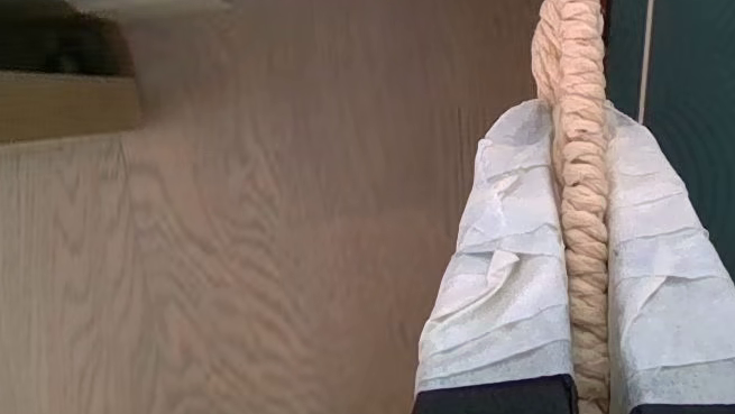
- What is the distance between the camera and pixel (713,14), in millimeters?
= 148
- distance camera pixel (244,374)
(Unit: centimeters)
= 66.0
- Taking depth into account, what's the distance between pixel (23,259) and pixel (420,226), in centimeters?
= 32.8
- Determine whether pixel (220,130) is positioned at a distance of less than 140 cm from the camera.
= yes
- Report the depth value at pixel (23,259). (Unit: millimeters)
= 662
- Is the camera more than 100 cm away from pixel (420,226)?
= no
